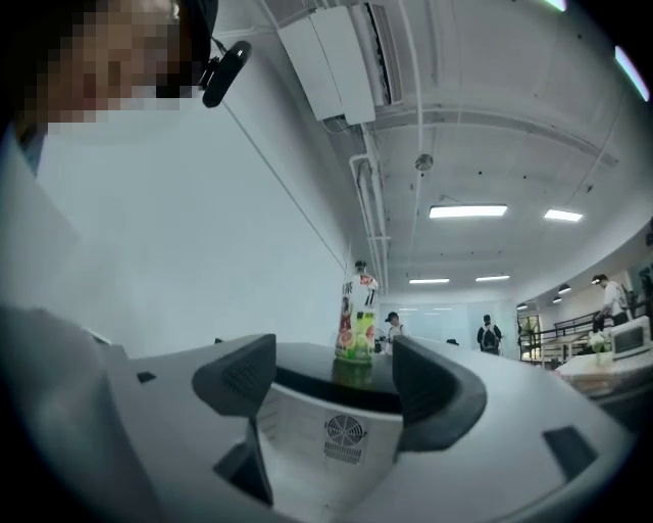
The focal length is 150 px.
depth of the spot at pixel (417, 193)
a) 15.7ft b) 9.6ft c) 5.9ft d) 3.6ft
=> c)
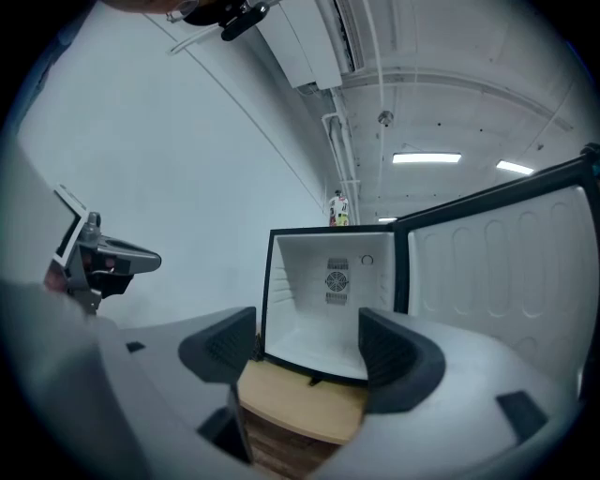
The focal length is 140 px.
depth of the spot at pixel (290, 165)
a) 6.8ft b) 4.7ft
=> b)
